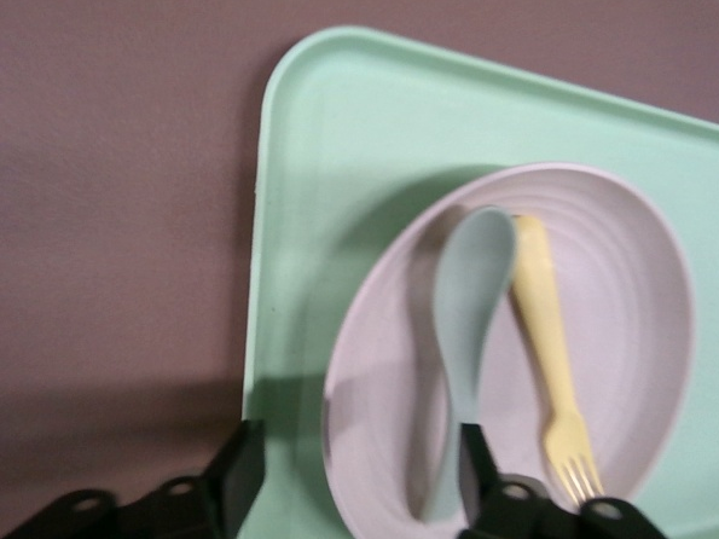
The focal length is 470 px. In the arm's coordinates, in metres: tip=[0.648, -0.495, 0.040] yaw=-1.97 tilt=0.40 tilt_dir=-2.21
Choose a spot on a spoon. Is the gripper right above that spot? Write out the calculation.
Spoon: at (479, 250)
Going straight down, the gripper lands at: (348, 441)
Error right in the image ≈ 0.047 m
Error up in the image ≈ 0.072 m
Image right, in the arm's axes = (cos(yaw), sin(yaw)) = (cos(-1.97), sin(-1.97)) = (-0.389, -0.921)
Image up, in the arm's axes = (-sin(yaw), cos(yaw)) = (0.921, -0.389)
Move = error right × image right + error up × image up = 0.047 × (-0.389, -0.921) + 0.072 × (0.921, -0.389) = (0.048, -0.071) m
Goal = tip + move = (0.648, -0.495) + (0.048, -0.071) = (0.696, -0.566) m
Distance to move = √(0.048² + (-0.071)²) = 0.086 m
Lined up (within 0.02 m)? 0.086 ≥ 0.02, so no
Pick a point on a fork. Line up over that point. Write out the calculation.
Fork: at (564, 438)
Going straight down, the gripper lands at: (348, 441)
Error right in the image ≈ 0.112 m
Error up in the image ≈ -0.027 m
Image right, in the arm's axes = (cos(yaw), sin(yaw)) = (cos(-1.97), sin(-1.97)) = (-0.389, -0.921)
Image up, in the arm's axes = (-sin(yaw), cos(yaw)) = (0.921, -0.389)
Move = error right × image right + error up × image up = 0.112 × (-0.389, -0.921) + (-0.027) × (0.921, -0.389) = (-0.068, -0.093) m
Goal = tip + move = (0.648, -0.495) + (-0.068, -0.093) = (0.580, -0.588) m
Distance to move = √((-0.068)² + (-0.093)²) = 0.115 m
Lined up before moving (within 0.02 m)? 0.115 ≥ 0.02, so no
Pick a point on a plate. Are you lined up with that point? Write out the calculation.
Plate: at (621, 268)
Going straight down, the gripper lands at: (348, 441)
Error right in the image ≈ 0.139 m
Error up in the image ≈ 0.056 m
Image right, in the arm's axes = (cos(yaw), sin(yaw)) = (cos(-1.97), sin(-1.97)) = (-0.389, -0.921)
Image up, in the arm's axes = (-sin(yaw), cos(yaw)) = (0.921, -0.389)
Move = error right × image right + error up × image up = 0.139 × (-0.389, -0.921) + 0.056 × (0.921, -0.389) = (-0.002, -0.150) m
Goal = tip + move = (0.648, -0.495) + (-0.002, -0.150) = (0.646, -0.645) m
Distance to move = √((-0.002)² + (-0.150)²) = 0.150 m
Lined up (within 0.02 m)? 0.150 ≥ 0.02, so no
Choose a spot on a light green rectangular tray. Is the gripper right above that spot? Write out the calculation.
Light green rectangular tray: at (380, 121)
Going straight down, the gripper lands at: (348, 441)
Error right in the image ≈ 0.023 m
Error up in the image ≈ 0.120 m
Image right, in the arm's axes = (cos(yaw), sin(yaw)) = (cos(-1.97), sin(-1.97)) = (-0.389, -0.921)
Image up, in the arm's axes = (-sin(yaw), cos(yaw)) = (0.921, -0.389)
Move = error right × image right + error up × image up = 0.023 × (-0.389, -0.921) + 0.120 × (0.921, -0.389) = (0.102, -0.068) m
Goal = tip + move = (0.648, -0.495) + (0.102, -0.068) = (0.750, -0.563) m
Distance to move = √(0.102² + (-0.068)²) = 0.123 m
Lined up (within 0.02 m)? 0.123 ≥ 0.02, so no
